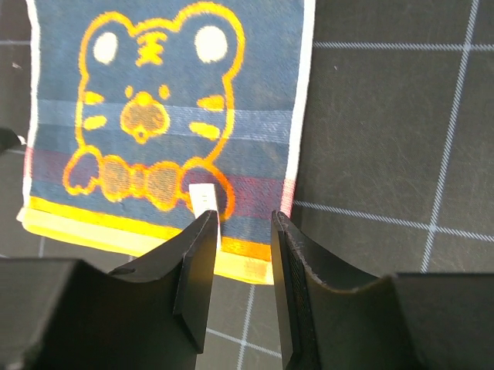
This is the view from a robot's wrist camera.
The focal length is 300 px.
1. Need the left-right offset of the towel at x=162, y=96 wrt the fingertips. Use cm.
Left 6.4 centimeters
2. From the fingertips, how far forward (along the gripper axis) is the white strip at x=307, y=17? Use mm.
Approx. 134 millimeters
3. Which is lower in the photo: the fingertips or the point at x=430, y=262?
The point at x=430, y=262
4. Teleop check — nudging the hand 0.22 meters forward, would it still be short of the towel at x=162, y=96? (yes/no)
No
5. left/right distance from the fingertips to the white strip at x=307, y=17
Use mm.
Right 42 millimeters
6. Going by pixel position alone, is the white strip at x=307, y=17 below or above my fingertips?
Above
